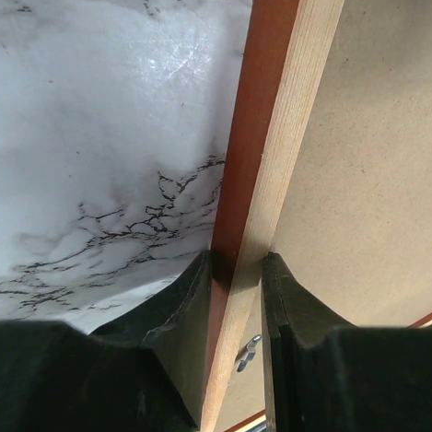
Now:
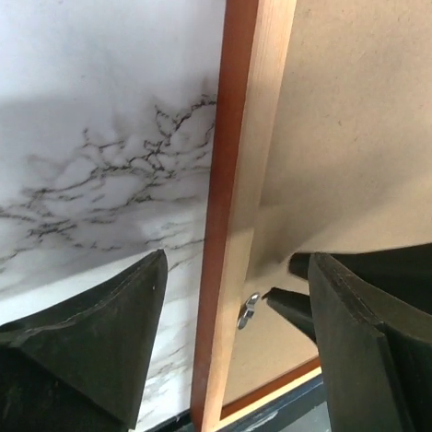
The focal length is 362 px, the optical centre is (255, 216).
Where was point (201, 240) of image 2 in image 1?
hidden
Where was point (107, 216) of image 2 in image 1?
[105, 280]
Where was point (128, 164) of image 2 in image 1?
[128, 230]
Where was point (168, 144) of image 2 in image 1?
[171, 206]
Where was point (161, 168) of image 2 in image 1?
[164, 229]
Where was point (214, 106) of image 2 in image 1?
[222, 165]
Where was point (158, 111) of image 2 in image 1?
[161, 177]
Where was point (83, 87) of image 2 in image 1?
[78, 162]
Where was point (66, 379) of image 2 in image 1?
on the gripper
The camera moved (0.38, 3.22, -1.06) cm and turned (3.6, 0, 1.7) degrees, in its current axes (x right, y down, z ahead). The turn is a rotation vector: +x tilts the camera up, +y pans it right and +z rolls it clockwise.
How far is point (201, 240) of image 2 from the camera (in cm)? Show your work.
In image 1: hidden, so can't triangulate
Depth by eye ≈ 17.2 cm
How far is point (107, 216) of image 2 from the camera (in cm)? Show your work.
In image 1: (105, 280)
Lens distortion: small
Without the rotation = (105, 280) rotated by (-3.6, 0, -1.7) degrees = (105, 308)
Disparity in y = 308 - 216 = 92 px
Pixels from centre = 308 - 216 = 92 px
Depth = (focal length · move down - pixels from centre · move ahead) / disparity = (362 · 3.22 - 92 · (-1.06)) / 92 = (1165.64 - (-97.52)) / 92 = 1263.16 / 92 = 13.7 cm
